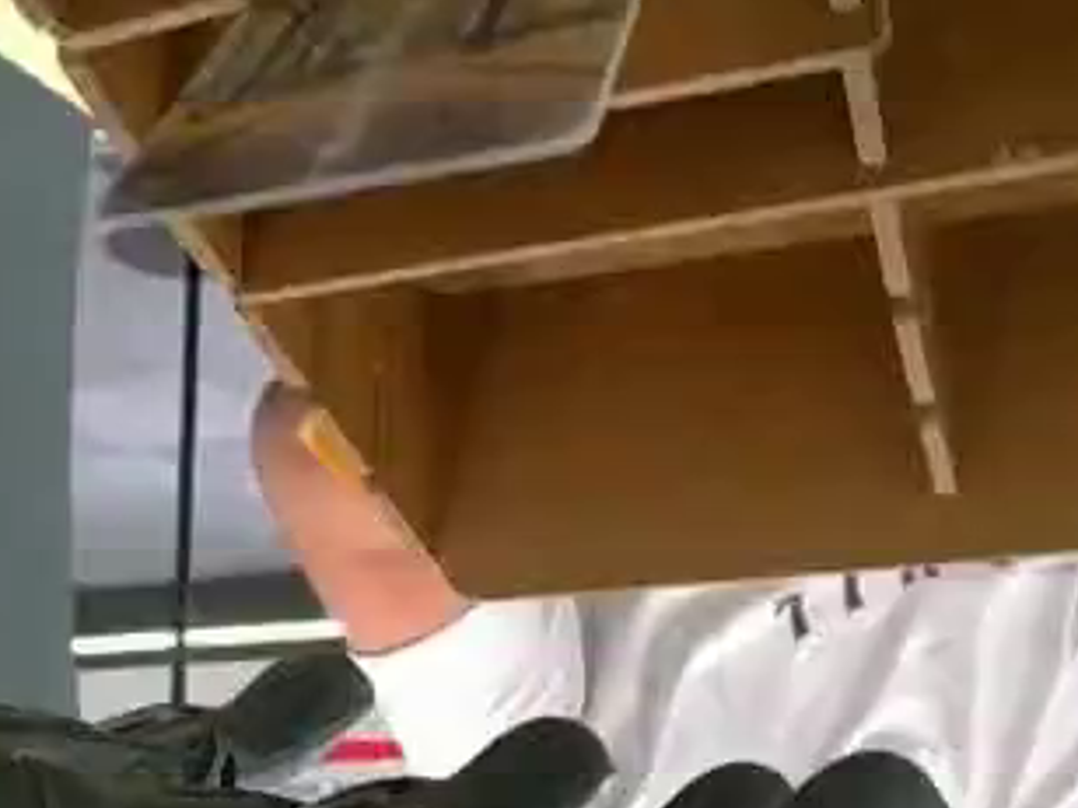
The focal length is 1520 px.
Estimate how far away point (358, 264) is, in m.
0.228
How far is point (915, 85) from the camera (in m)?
0.204
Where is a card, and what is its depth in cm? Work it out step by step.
Position in the image: (404, 64)
Opposite edges: (134, 148), (636, 20)
Size in the image = √((636 - 134)² + (148 - 20)²) = 518 px
True size ≈ 5.6 cm
Depth = focal length × true size / size in the image = 1520 × 5.6 / 518 = 16.4 cm
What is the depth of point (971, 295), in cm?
27.1
